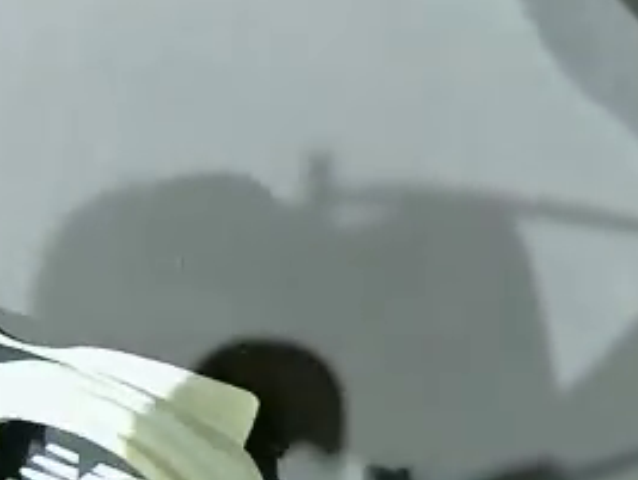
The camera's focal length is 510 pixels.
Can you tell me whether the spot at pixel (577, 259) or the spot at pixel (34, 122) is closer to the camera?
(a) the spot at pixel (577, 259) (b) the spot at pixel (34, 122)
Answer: b
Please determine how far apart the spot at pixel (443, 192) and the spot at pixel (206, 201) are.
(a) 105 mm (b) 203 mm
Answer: a
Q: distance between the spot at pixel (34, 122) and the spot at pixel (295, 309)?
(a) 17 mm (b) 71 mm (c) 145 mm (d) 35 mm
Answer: c
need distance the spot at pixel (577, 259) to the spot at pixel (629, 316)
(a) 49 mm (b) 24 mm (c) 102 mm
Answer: a
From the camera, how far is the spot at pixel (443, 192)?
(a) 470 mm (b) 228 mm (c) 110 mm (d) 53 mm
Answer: b
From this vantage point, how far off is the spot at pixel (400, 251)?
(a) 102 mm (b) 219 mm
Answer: b
